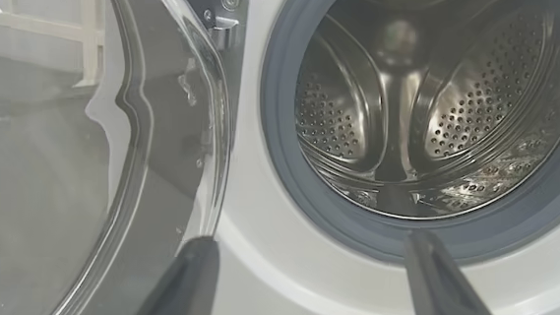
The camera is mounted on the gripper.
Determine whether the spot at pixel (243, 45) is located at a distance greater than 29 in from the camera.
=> no
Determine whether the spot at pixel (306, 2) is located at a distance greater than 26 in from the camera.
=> no
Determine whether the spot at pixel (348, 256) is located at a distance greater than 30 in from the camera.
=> no
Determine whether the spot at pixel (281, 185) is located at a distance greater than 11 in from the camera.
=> yes
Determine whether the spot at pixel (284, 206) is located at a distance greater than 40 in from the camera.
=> no
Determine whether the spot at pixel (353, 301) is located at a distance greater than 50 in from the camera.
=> no
